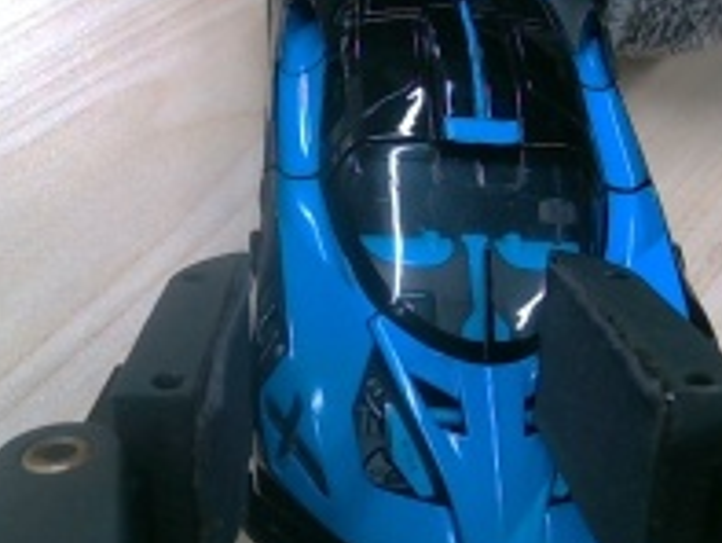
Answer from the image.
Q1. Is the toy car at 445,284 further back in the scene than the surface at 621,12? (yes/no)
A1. No.

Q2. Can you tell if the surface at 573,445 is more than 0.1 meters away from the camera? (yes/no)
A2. No.

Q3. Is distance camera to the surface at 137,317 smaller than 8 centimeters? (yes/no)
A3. No.

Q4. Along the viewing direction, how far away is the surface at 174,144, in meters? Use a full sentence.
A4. The camera is separated from the surface at 174,144 by 0.156 meters.

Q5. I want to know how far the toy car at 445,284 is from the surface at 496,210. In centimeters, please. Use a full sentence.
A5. The real-world distance between the toy car at 445,284 and the surface at 496,210 is approximately 1.7 centimeters.

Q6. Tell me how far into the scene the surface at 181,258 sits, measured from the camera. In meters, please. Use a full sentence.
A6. The surface at 181,258 is at a depth of 0.142 meters.

